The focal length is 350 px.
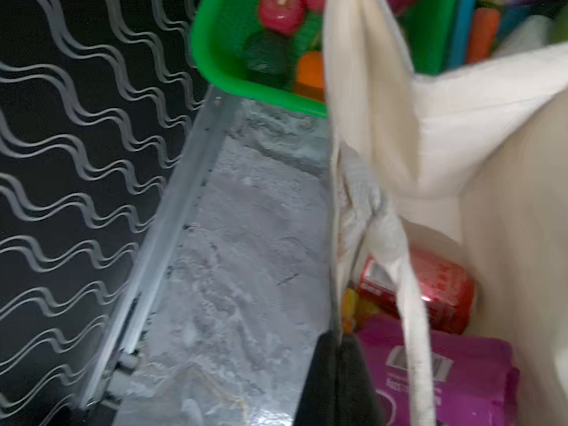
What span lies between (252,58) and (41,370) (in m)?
0.358

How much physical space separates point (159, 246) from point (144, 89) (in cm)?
18.2

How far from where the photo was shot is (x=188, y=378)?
42.9 cm

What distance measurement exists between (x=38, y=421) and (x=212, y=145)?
312 millimetres

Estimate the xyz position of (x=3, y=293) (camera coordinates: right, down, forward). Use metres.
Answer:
(-0.216, 0.054, 0.329)

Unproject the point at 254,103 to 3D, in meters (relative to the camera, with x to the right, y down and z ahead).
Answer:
(-0.037, -0.136, 0.452)

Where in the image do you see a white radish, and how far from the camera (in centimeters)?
(523,35), 35.1 centimeters

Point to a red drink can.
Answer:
(435,290)

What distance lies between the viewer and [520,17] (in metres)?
0.393

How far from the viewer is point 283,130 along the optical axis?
442mm

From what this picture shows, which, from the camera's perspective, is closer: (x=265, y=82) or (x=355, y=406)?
(x=355, y=406)

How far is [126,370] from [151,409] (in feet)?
0.172

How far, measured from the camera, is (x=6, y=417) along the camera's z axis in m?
0.386

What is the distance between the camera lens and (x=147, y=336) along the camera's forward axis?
0.444 m

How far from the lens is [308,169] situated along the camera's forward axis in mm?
431

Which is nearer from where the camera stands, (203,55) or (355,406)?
(355,406)

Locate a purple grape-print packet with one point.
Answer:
[461, 387]

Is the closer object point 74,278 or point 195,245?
point 74,278

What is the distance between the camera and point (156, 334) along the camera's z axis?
0.440 metres

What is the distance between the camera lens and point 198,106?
0.496m
